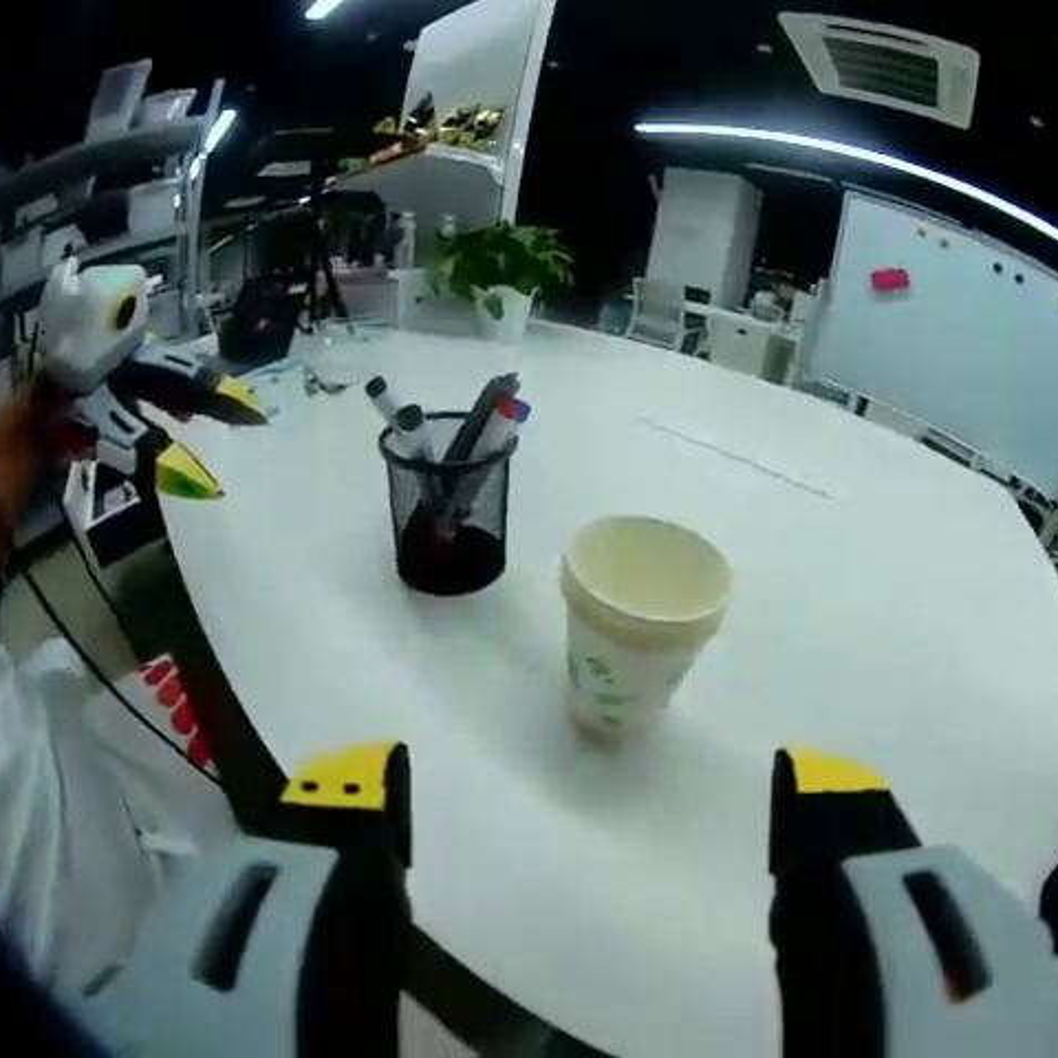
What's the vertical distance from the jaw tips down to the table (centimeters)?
9.7
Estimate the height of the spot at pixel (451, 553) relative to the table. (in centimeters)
3.3
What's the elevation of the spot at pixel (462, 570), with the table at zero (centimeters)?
1.9
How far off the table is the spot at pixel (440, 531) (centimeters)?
5.0
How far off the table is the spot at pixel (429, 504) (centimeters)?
7.0
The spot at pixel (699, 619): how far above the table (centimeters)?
9.6
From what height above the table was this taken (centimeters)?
21.0
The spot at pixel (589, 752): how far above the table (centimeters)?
0.0
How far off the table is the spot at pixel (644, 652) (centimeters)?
7.8
